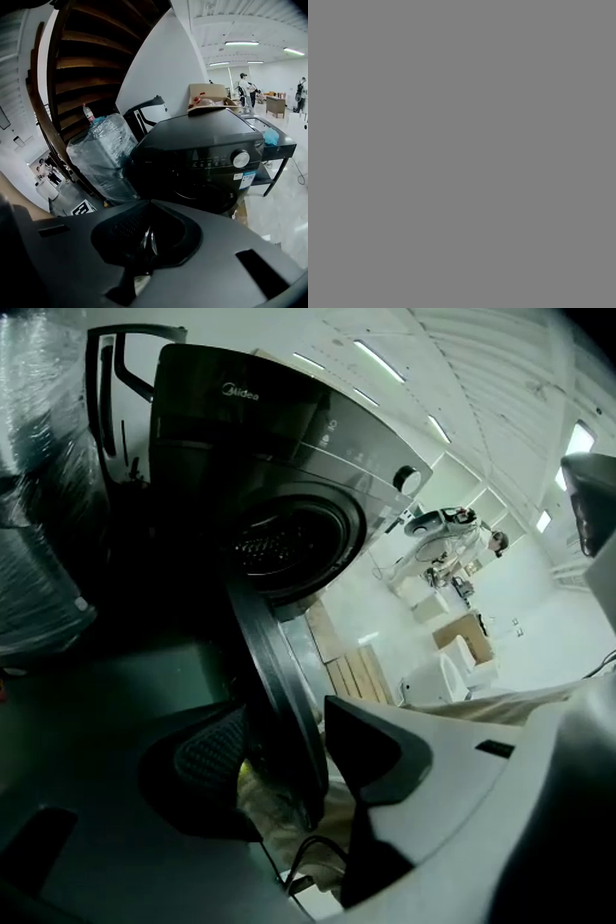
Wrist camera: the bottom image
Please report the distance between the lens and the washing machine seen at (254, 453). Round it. About 20 cm.
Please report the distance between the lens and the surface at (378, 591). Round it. About 211 cm.
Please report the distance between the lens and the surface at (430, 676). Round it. About 144 cm.
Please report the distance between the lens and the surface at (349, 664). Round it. About 122 cm.
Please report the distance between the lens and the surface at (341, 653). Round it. About 109 cm.
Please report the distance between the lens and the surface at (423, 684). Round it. About 149 cm.
